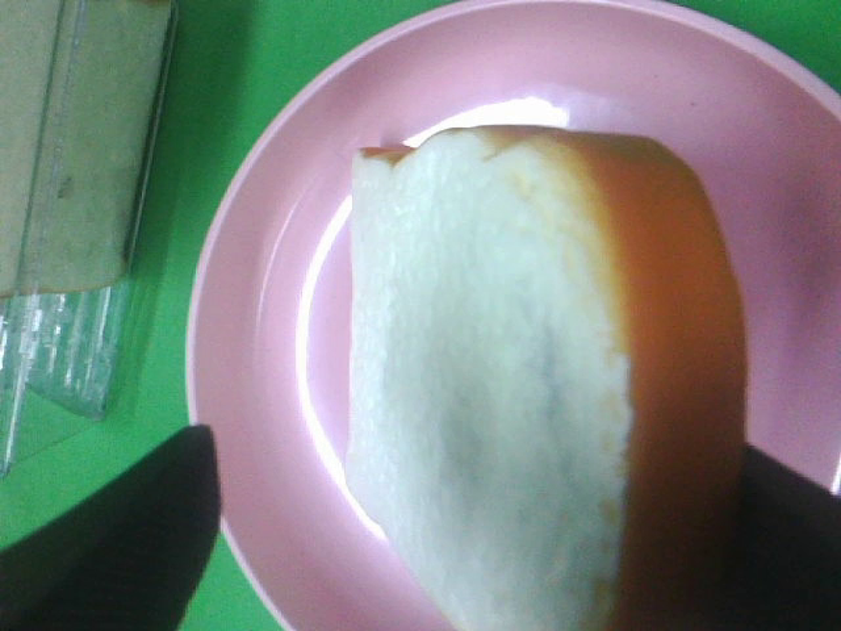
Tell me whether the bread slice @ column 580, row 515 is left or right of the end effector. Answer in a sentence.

The answer is right.

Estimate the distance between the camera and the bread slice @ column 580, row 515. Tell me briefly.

Roughly 92 millimeters.

